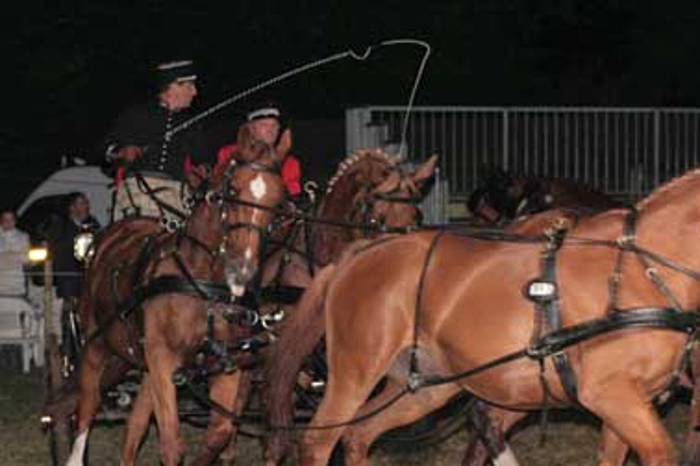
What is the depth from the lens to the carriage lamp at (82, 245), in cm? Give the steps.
Opposite edges: (84, 232), (81, 262)
Actual span parallel to the image plane ≈ 19.0 cm
Span in pixels = √((84 − 81)² + (262 − 232)²) = 30 px
Focal length ≈ 2300 px
Distance from the camera = focal length × actual span ÷ span in pixels = 2300 × 19.0 ÷ 30 = 1456.7 cm
